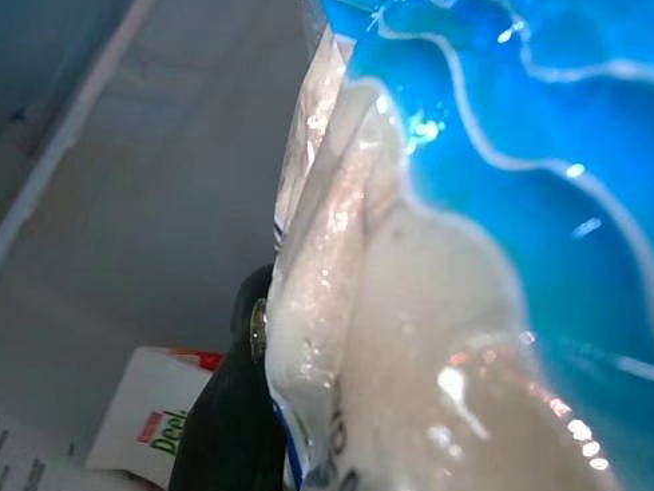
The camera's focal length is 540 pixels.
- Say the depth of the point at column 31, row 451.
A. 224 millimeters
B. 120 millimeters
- A
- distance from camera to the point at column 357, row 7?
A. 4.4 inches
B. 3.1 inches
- B
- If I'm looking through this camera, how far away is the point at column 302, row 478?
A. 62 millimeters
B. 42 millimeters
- A
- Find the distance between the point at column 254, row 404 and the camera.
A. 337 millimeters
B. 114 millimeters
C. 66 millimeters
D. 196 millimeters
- C
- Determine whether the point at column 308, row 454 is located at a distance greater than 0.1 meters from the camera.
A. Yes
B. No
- B
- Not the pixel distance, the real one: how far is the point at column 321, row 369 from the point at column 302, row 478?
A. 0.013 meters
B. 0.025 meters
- A
